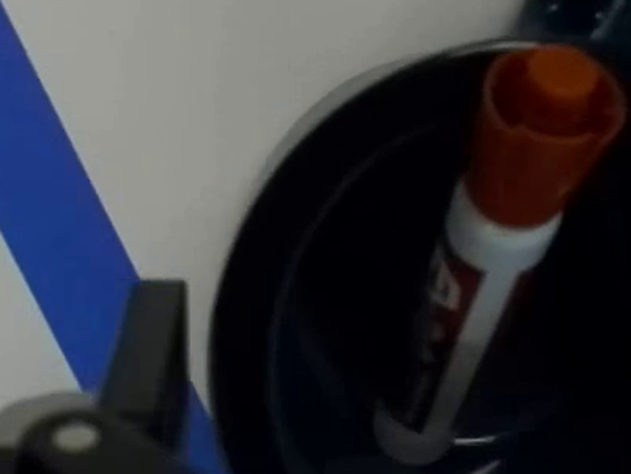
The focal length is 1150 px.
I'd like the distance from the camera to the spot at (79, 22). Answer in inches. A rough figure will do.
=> 10 in
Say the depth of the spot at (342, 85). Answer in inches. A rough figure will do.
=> 10 in
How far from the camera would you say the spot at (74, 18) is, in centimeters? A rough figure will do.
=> 26 cm
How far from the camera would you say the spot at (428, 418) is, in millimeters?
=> 225 mm
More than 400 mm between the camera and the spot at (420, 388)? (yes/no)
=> no
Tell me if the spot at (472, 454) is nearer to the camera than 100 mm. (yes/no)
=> no
